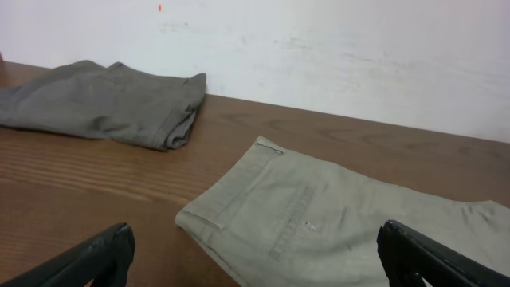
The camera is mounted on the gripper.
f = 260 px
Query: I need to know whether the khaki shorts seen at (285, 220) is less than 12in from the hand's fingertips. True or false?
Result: True.
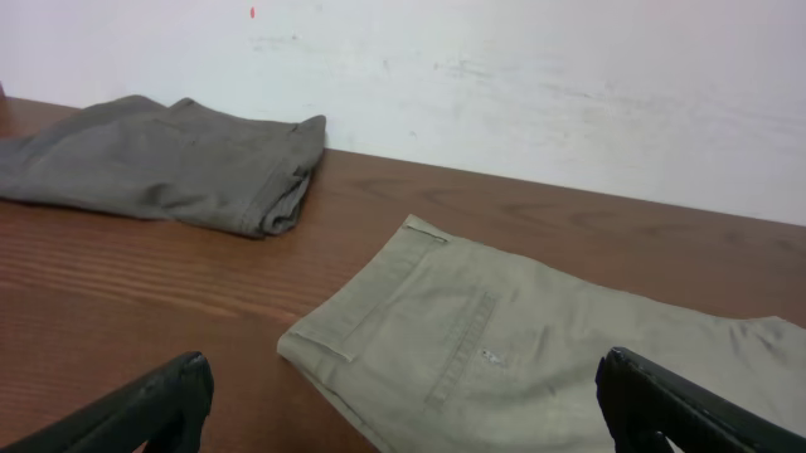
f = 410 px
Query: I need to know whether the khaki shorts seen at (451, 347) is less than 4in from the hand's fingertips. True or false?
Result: False.
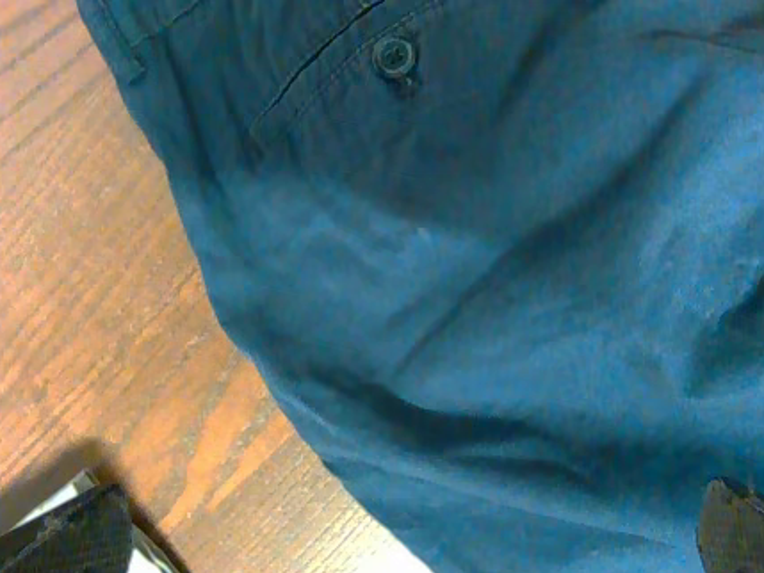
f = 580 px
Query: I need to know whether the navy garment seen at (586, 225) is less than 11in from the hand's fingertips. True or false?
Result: True.
